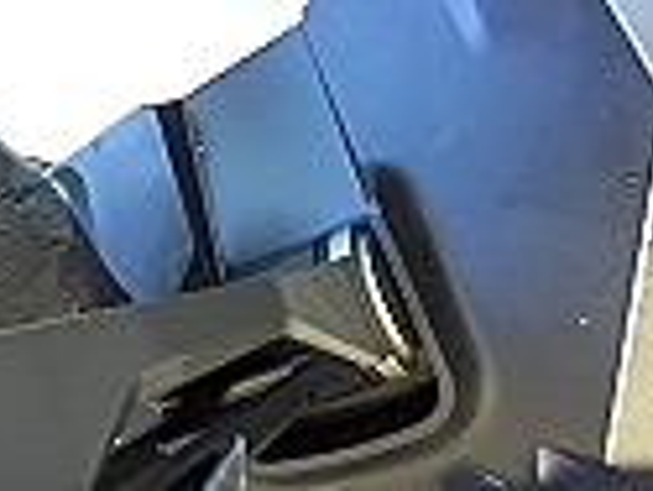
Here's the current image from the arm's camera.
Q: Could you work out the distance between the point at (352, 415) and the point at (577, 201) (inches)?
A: 9.7
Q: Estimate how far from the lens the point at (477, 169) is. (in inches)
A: 15.2
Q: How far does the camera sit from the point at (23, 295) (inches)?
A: 10.7
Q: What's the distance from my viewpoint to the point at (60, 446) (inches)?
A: 4.8
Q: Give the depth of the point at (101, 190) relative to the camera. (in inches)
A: 22.3
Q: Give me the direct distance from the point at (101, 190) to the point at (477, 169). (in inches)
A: 17.1
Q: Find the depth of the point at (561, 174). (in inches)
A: 14.2
